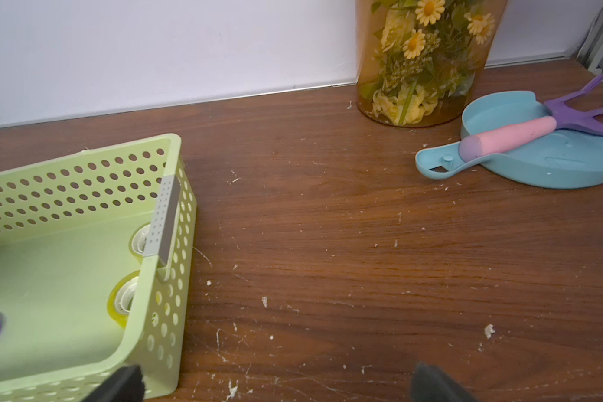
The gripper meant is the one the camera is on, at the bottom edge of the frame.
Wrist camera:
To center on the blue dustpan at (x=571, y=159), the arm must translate right.
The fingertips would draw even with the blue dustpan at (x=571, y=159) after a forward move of 22 cm.
